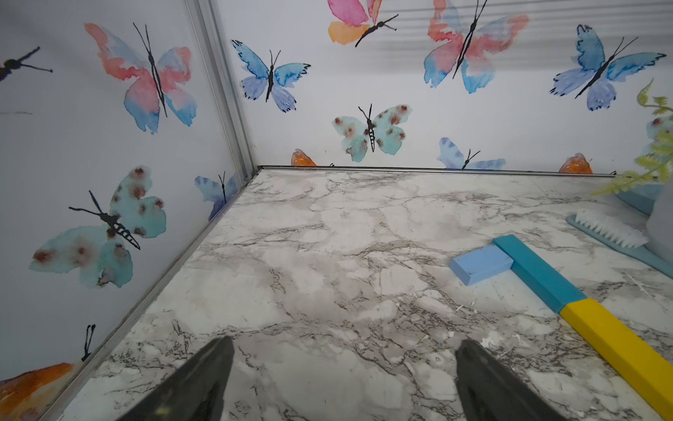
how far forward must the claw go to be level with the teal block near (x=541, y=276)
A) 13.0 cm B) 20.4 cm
A)
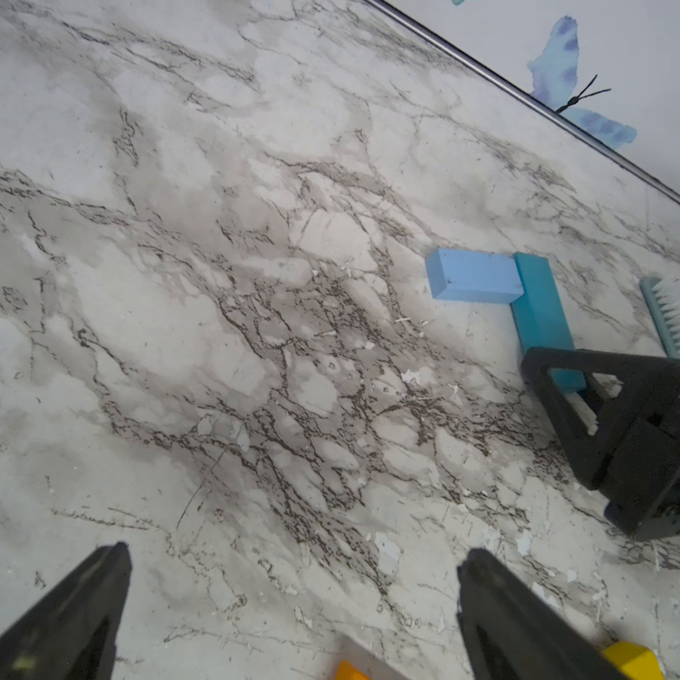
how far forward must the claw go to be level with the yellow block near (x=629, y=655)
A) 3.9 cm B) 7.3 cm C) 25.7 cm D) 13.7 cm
A)
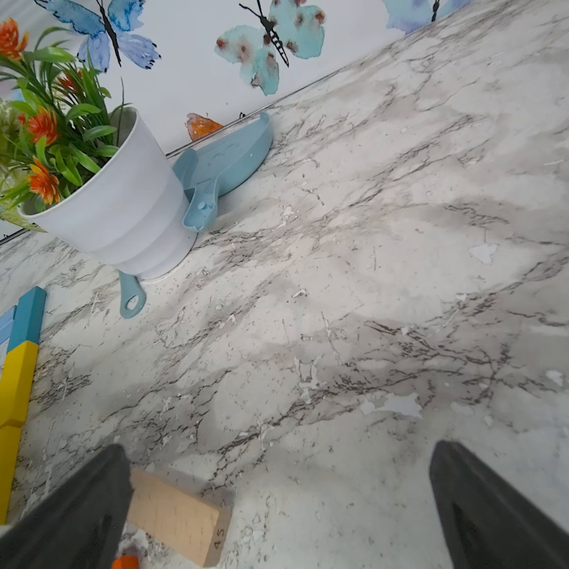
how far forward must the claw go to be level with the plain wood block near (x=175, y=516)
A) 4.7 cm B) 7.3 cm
A)
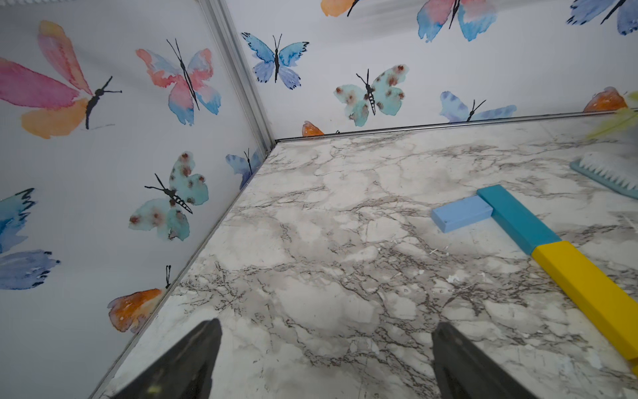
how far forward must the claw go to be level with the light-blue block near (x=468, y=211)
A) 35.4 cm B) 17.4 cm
B)
